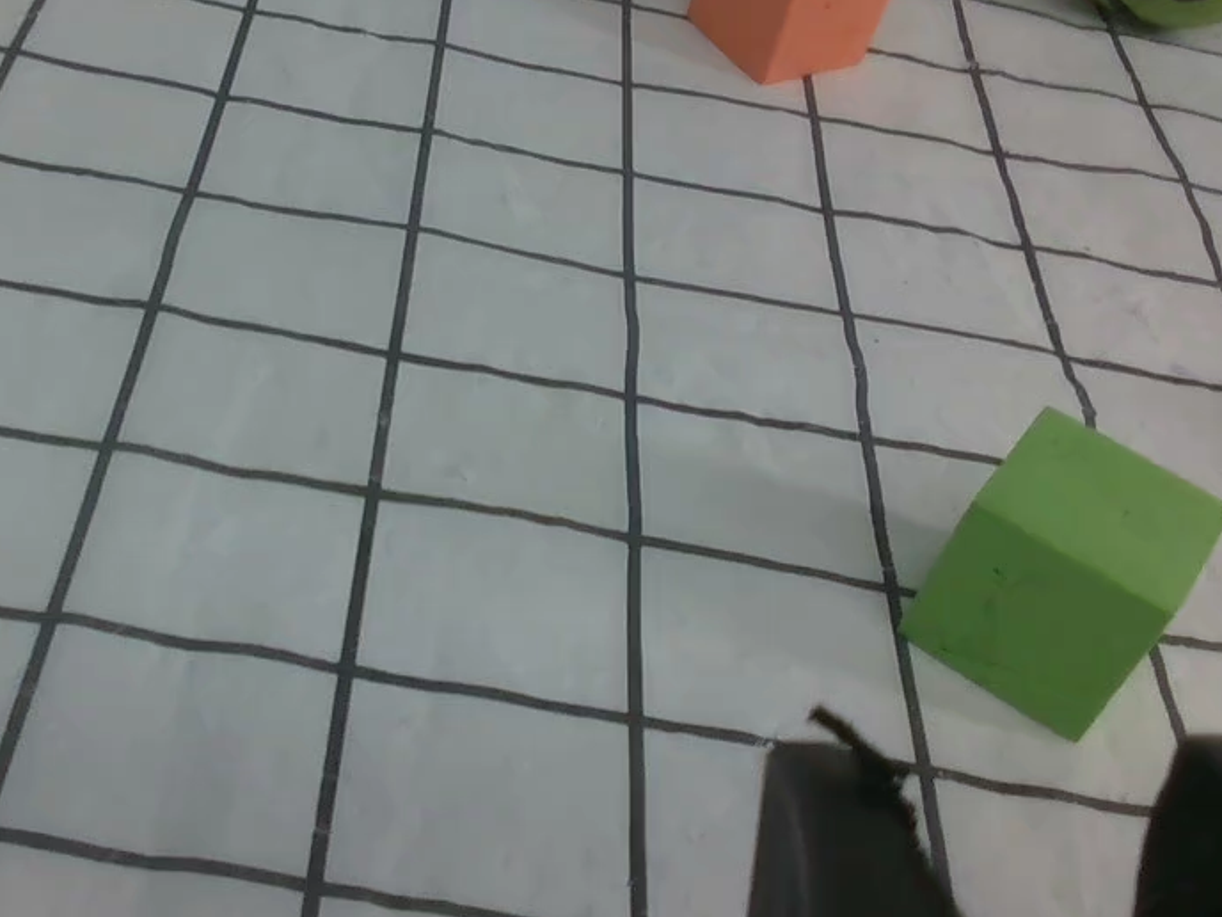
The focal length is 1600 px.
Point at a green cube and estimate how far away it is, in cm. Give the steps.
Location: (1064, 574)
Endpoints: (990, 690), (1138, 455)
Size in pixels = √((1138 − 990)² + (690 − 455)²) = 278 px
Physical size ≈ 4.8 cm
Distance = focal length × physical size / size in pixels = 1600 × 4.8 / 278 = 27.6 cm
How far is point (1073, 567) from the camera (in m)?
0.26
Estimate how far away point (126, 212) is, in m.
0.34
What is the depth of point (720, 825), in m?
0.25
